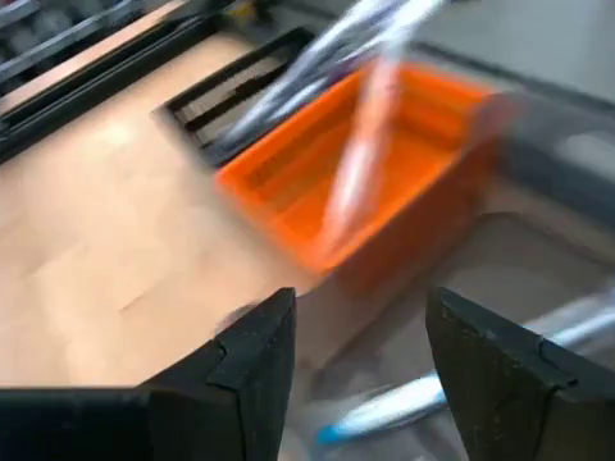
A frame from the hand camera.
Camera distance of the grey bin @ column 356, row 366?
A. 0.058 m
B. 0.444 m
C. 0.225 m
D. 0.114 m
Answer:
C
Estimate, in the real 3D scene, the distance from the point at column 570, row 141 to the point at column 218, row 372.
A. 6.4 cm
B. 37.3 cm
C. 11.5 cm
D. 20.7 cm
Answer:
D
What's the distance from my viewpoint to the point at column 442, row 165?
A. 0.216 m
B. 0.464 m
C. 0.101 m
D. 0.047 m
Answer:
A
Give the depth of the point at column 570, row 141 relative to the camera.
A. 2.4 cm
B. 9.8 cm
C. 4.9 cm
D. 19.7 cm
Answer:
D
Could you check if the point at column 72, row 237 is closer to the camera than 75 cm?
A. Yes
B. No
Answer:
A
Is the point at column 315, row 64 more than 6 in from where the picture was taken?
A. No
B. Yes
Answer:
B
